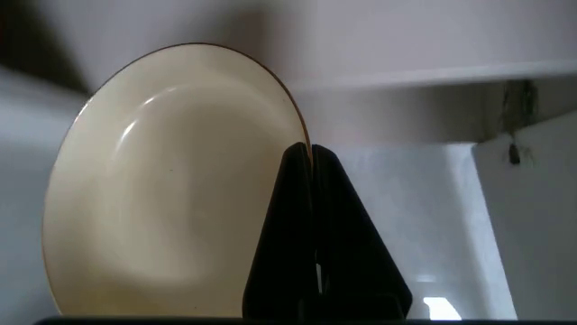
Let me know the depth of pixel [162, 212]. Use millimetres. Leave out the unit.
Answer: 161
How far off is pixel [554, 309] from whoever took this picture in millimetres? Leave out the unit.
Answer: 322
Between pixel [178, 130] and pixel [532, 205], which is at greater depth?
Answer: pixel [532, 205]
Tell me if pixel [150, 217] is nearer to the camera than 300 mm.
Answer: Yes
